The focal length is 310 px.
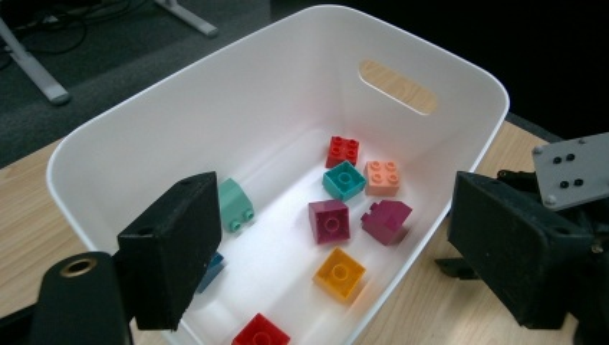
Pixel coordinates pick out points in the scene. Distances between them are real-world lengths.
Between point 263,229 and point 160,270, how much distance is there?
23.8 centimetres

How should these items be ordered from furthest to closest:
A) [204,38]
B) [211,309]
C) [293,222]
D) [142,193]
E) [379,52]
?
[204,38], [293,222], [379,52], [211,309], [142,193]

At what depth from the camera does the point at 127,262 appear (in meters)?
0.065

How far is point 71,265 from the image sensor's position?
0.061 m

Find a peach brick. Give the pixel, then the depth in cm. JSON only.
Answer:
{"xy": [384, 176], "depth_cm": 32.1}

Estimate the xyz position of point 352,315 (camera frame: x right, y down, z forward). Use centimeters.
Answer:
(4.0, 12.0, 26.2)

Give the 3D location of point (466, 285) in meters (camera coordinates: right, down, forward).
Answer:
(0.148, 0.103, 0.285)

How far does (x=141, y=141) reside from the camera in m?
0.209

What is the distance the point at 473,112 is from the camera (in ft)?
0.814

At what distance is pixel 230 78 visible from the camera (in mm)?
243

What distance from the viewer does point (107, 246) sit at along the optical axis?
161 mm

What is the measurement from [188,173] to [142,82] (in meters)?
1.331

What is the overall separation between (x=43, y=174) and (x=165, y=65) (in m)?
1.293

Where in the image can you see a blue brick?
(210, 268)

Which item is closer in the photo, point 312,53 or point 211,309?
point 211,309

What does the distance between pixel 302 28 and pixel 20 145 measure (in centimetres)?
134.9

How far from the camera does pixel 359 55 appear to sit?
29.5 cm

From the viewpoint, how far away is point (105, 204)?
198mm

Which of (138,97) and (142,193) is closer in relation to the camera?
(138,97)

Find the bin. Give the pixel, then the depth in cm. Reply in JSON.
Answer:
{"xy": [461, 94], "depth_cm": 24.9}
